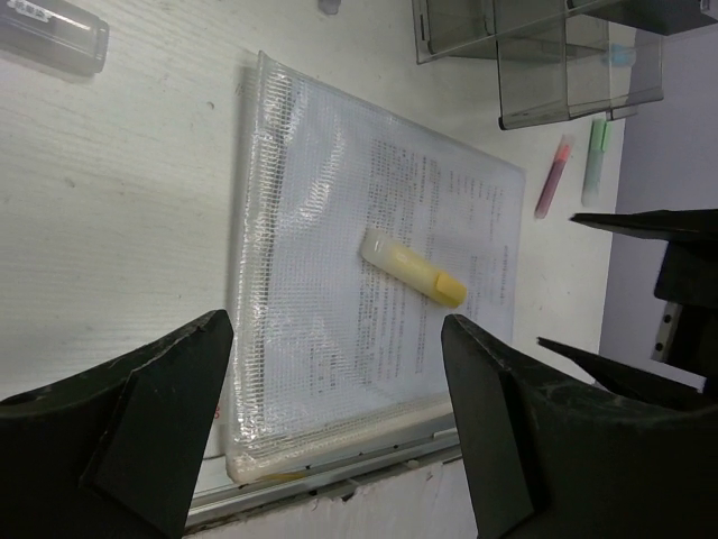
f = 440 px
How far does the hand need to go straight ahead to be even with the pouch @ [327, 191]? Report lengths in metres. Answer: 0.14 m more.
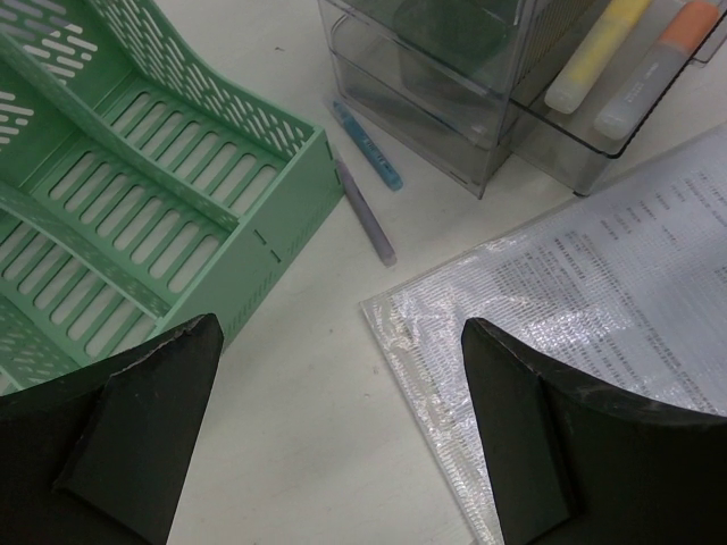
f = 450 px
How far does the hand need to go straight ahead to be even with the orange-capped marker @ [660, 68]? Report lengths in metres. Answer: 0.21 m more.
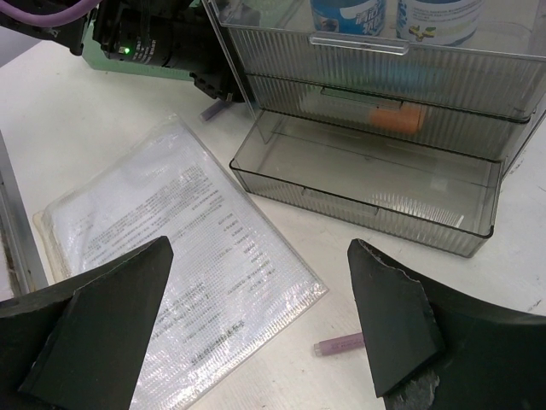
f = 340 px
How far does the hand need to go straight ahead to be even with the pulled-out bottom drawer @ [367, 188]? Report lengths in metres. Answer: 0.16 m more.
